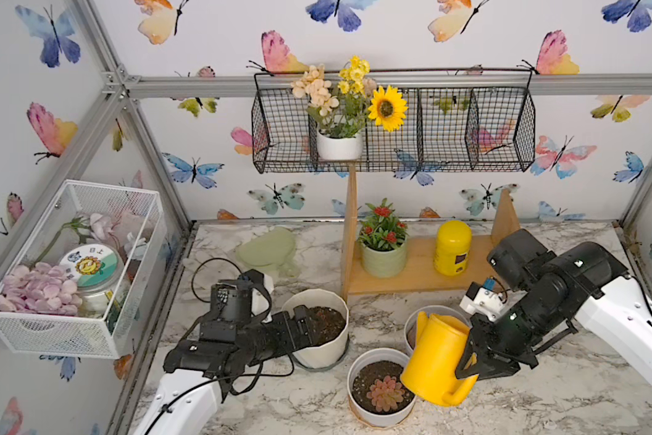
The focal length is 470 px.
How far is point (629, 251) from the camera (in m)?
1.201
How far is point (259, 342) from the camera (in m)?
0.687
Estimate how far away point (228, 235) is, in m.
1.216
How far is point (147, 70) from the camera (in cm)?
94.8
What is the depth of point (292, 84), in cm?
86.6
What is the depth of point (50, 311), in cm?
60.5
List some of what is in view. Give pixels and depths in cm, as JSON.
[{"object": "pink green succulent", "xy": [384, 393], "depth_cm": 82.4}, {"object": "white pot artificial flowers", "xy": [339, 115], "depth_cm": 95.7}, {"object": "round green labelled tin", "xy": [91, 266], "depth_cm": 66.6}, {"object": "green pot red flowers", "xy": [383, 236], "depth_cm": 93.8}, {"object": "pink stones bag", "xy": [41, 287], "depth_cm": 60.6}, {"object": "yellow plastic bottle", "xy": [454, 238], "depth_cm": 96.0}]
